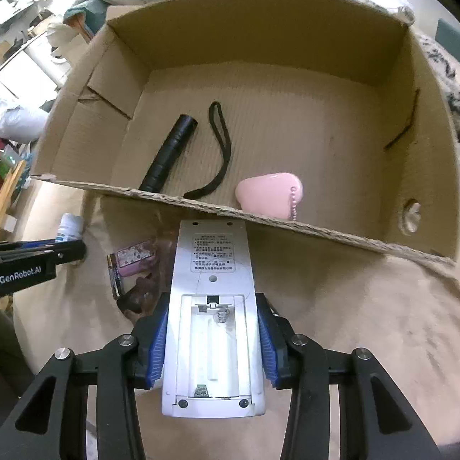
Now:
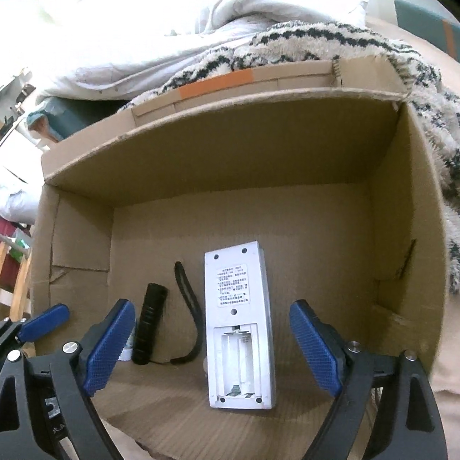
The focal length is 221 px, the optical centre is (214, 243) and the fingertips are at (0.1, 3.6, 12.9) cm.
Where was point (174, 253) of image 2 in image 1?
[212, 98]
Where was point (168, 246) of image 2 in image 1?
[206, 93]
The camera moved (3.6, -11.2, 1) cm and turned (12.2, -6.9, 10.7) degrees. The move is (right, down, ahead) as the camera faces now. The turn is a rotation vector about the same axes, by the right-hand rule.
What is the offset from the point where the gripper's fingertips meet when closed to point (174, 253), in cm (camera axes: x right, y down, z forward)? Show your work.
Same point in image 1: (212, 98)
Lens distortion: too large to triangulate
Depth ≈ 20.6 cm
Right of the camera = (x - centre x) · depth / focal length = (174 - 214) · 20.6 / 221 = -3.7 cm
Down from the camera = (y - centre y) · depth / focal length = (253 - 243) · 20.6 / 221 = 0.9 cm
From the fingertips = (right, down, depth) - fingertips = (-3.7, 0.9, 20.6) - (0.1, 3.6, 12.9) = (-3.8, -2.7, 7.7) cm
Would closing now pinch that exact spot? no
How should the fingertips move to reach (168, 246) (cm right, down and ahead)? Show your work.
Same point in image 1: (206, 93)
Lens distortion: too large to triangulate
Depth ≈ 21.1 cm
Right of the camera = (x - centre x) · depth / focal length = (168 - 214) · 21.1 / 221 = -4.4 cm
Down from the camera = (y - centre y) · depth / focal length = (246 - 243) · 21.1 / 221 = 0.3 cm
From the fingertips = (right, down, depth) - fingertips = (-4.4, 0.3, 21.1) - (0.1, 3.6, 12.9) = (-4.5, -3.3, 8.2) cm
Would closing now pinch that exact spot? no
